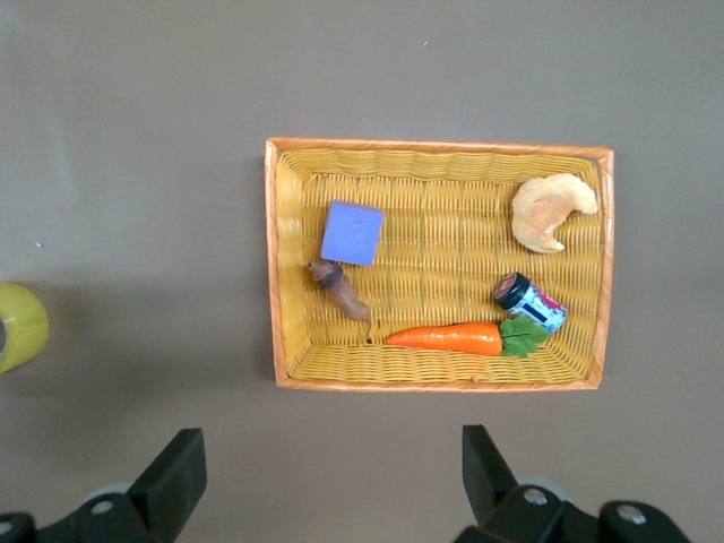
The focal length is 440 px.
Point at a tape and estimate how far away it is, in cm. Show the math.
Pixel: (17, 328)
Edge pixels: (24, 287), (24, 362)
Span in the image = 362 - 287 = 75 px
Real span ≈ 9.2 cm
Distance = focal length * real span / span in the image = 440 * 9.2 / 75 = 54.0 cm
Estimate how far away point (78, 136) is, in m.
0.53
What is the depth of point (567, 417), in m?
0.59
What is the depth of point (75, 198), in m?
0.54
